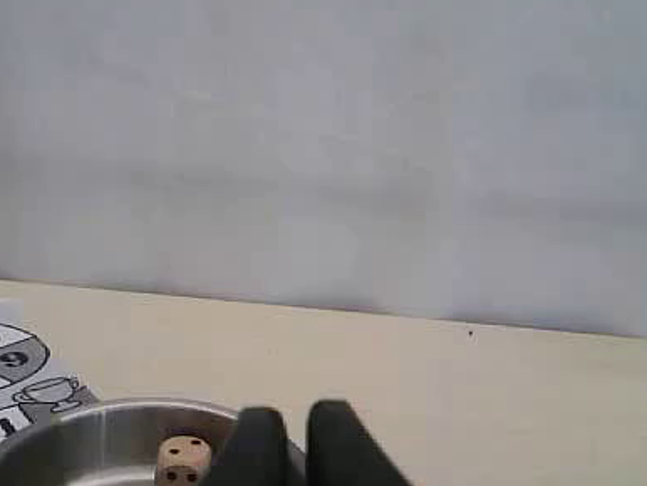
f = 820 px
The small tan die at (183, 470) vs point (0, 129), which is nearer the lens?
the small tan die at (183, 470)

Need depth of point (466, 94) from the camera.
66.1 centimetres

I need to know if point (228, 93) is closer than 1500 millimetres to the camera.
yes

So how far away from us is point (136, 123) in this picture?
67.3 centimetres

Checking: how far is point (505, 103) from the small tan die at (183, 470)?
38.7 centimetres

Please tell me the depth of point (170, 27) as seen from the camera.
64.3 centimetres

